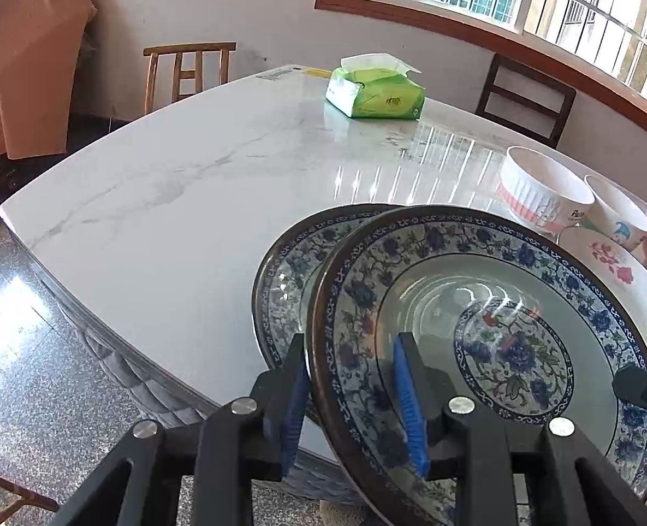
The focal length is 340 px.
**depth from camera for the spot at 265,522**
Roughly 60.8 centimeters.

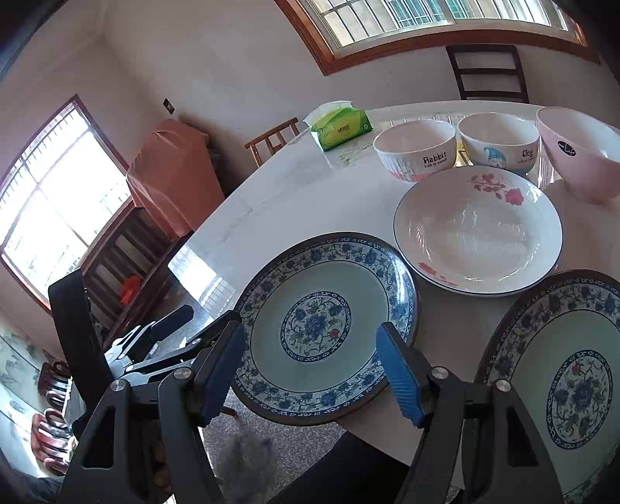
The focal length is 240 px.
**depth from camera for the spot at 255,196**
Roughly 53.1 centimeters.

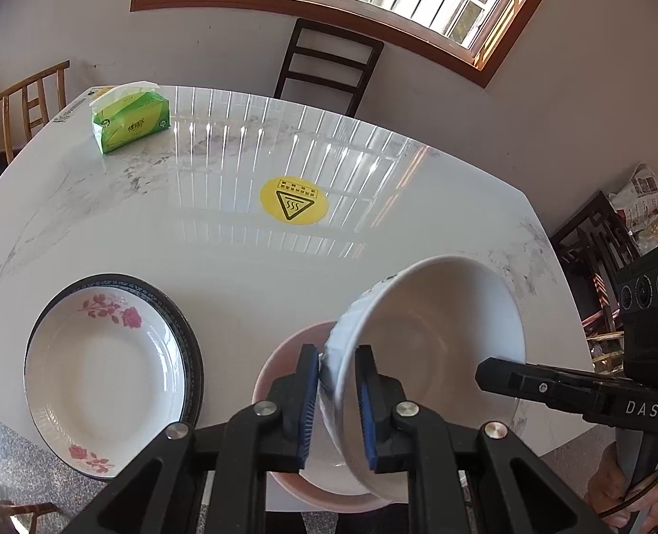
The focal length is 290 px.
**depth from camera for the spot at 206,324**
Roughly 27.3 centimeters.

